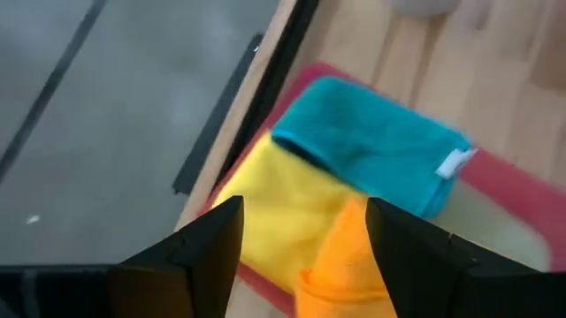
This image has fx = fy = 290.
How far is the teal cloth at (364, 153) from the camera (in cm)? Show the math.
Actual span ≈ 8.0 cm
Edges: (350, 184), (391, 99)
Span in pixels = sqrt((391 - 350)^2 + (184 - 99)^2) = 94 px
Distance = focal length * actual span / span in pixels = 290 * 8.0 / 94 = 24.7 cm
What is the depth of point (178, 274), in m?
0.054
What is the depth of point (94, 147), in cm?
122.9
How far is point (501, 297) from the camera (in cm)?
4.9
